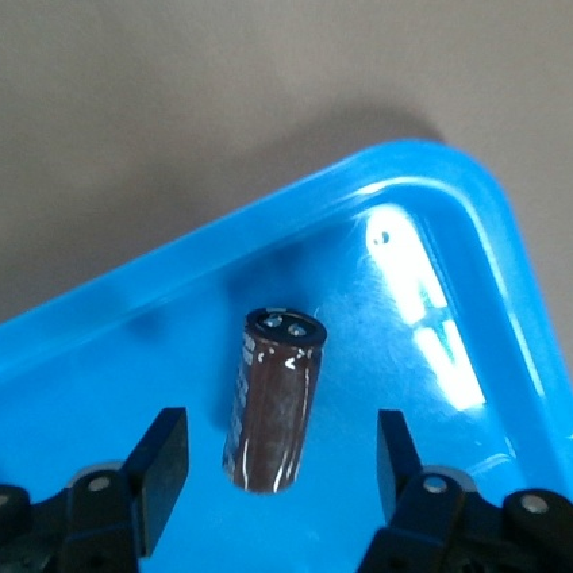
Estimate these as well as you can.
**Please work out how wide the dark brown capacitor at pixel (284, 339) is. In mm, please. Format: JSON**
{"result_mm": 25}

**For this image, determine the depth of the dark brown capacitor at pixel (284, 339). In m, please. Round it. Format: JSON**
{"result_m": 0.17}

